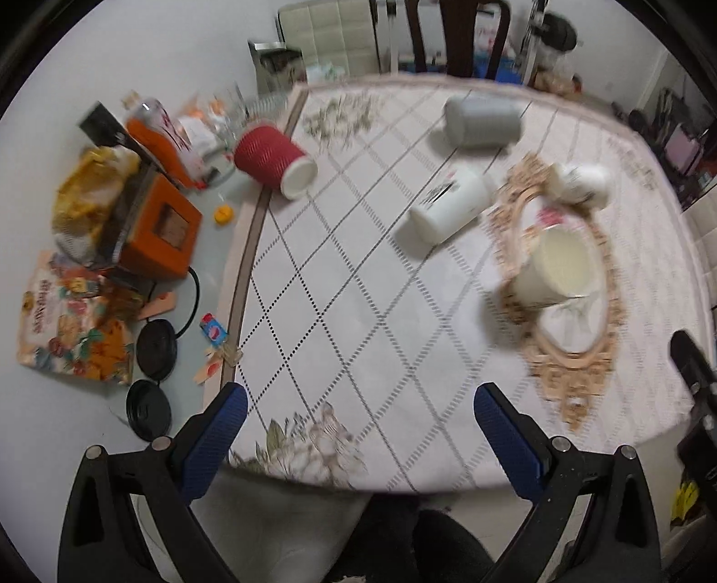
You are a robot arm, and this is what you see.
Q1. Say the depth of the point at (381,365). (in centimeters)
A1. 28.5 centimeters

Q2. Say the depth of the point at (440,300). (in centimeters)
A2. 30.1 centimeters

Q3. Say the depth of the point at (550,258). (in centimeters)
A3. 21.2 centimeters

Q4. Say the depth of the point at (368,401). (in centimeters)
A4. 27.3 centimeters

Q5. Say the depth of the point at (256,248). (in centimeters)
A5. 36.0 centimeters

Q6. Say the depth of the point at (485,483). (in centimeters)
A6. 22.2 centimeters

